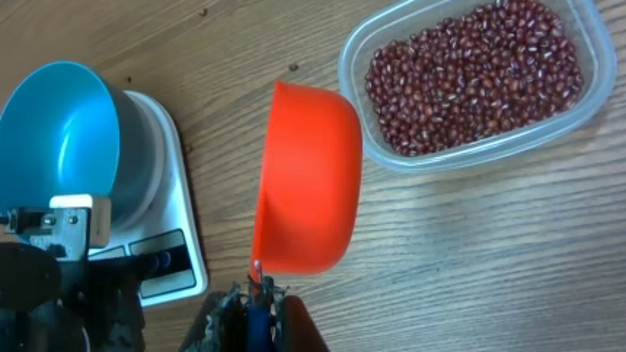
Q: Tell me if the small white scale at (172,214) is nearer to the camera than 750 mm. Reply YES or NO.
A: YES
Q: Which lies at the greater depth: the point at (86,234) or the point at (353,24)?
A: point at (353,24)
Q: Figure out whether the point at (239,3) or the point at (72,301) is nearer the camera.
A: point at (72,301)
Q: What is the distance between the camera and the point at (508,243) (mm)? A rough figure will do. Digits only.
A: 356
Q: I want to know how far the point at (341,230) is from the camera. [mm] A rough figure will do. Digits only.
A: 113
